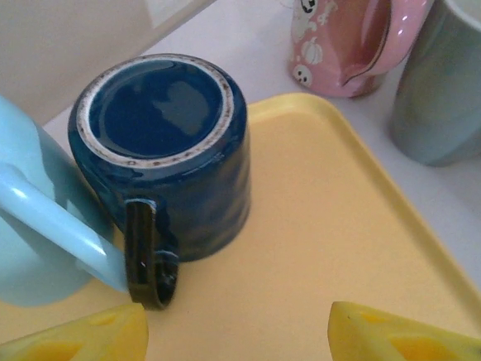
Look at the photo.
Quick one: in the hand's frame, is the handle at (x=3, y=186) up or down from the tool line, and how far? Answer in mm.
up by 24 mm
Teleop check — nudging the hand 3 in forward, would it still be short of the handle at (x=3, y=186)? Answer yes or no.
no
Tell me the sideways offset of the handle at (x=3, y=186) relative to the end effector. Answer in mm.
left by 86 mm
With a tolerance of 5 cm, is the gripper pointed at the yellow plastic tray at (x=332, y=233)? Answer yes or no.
no
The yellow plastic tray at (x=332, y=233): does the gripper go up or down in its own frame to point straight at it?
down
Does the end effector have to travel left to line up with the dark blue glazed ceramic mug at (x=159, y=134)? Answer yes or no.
yes
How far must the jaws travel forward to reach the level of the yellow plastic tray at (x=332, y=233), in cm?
10.5 cm
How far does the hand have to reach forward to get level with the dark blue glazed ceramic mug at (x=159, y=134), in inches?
2.8 in
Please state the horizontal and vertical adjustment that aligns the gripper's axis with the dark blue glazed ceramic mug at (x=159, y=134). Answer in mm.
left by 34 mm, then up by 35 mm
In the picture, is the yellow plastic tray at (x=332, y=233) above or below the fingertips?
above
